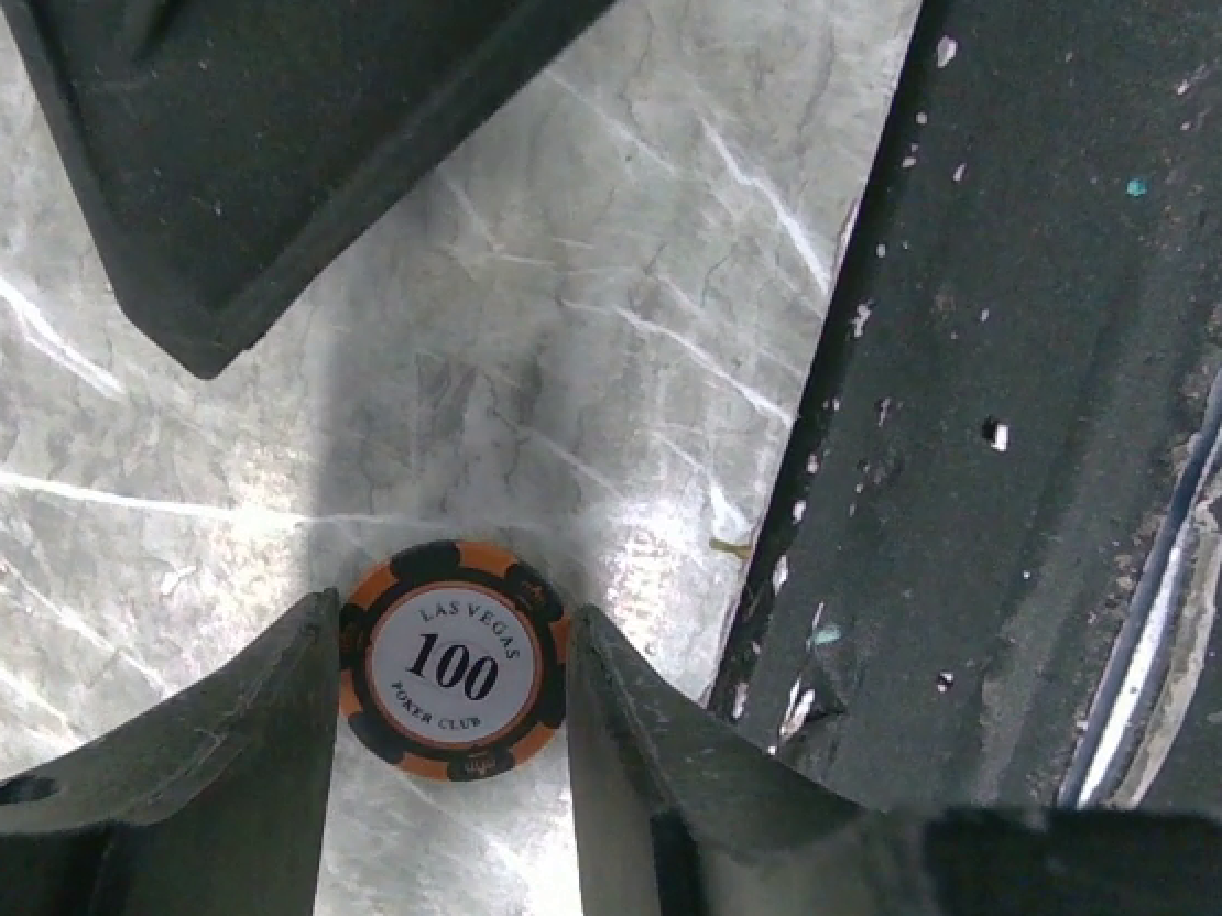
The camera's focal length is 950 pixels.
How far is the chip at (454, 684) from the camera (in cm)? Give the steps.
Real size: about 3.9 cm
Edge pixels: (454, 542), (454, 780)
Size in the image = 780 - 542 = 238 px
Distance from the camera = focal length * real size / size in the image = 950 * 3.9 / 238 = 15.6 cm
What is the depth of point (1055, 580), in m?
0.156
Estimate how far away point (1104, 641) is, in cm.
15.8
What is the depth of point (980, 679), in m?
0.159
